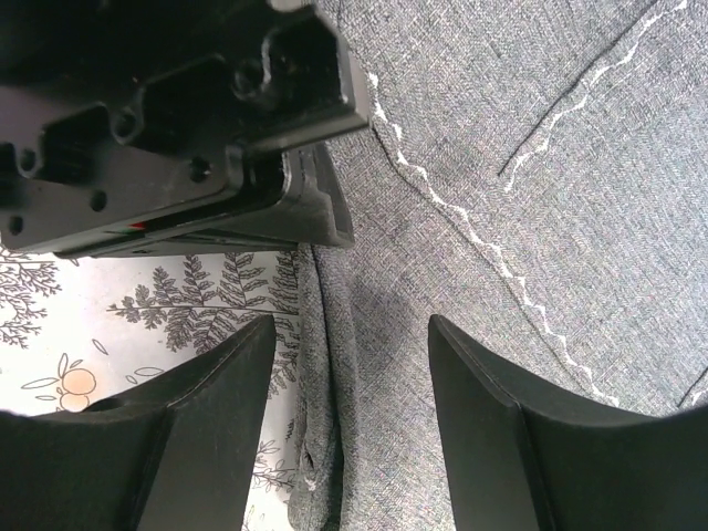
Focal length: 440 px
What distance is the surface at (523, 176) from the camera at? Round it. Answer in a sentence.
I'd estimate 18 cm.
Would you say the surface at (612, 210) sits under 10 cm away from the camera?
No.
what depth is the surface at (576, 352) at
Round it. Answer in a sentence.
The camera is 22 cm from the surface at (576, 352).
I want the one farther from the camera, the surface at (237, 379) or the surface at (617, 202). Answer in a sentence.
The surface at (617, 202) sits farther back.
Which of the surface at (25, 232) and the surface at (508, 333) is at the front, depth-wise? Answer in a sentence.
The surface at (25, 232) is closest.
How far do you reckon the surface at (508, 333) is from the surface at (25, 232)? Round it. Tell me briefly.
Just about 18 cm.
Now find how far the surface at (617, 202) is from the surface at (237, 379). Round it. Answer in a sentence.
They're about 19 cm apart.
